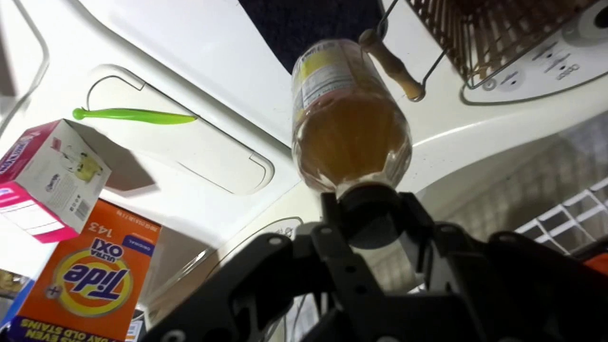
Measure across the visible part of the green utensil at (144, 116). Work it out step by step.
Real size ≈ 19.1 cm
Opposite edges: (72, 112), (196, 119)
Size in pixels = sqrt((196 - 72)^2 + (119 - 112)^2) = 124 px
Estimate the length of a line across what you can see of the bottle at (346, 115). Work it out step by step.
Real size ≈ 6.1 cm
Opposite edges: (292, 123), (399, 108)
Size in pixels = sqrt((399 - 292)^2 + (123 - 108)^2) = 108 px
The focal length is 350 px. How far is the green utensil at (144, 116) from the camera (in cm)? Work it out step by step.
Depth = focal length * real size / size in pixels = 350 * 19.1 / 124 = 53.9 cm
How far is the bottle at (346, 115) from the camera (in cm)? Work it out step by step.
Depth = focal length * real size / size in pixels = 350 * 6.1 / 108 = 19.8 cm
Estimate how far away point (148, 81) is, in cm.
51.9
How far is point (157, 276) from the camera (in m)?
0.88
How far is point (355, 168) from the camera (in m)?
0.18
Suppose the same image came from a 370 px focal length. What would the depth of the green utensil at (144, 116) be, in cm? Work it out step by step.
Depth = focal length * real size / size in pixels = 370 * 19.1 / 124 = 57.0 cm
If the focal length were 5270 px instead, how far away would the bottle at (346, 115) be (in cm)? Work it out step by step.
Depth = focal length * real size / size in pixels = 5270 * 6.1 / 108 = 297.7 cm
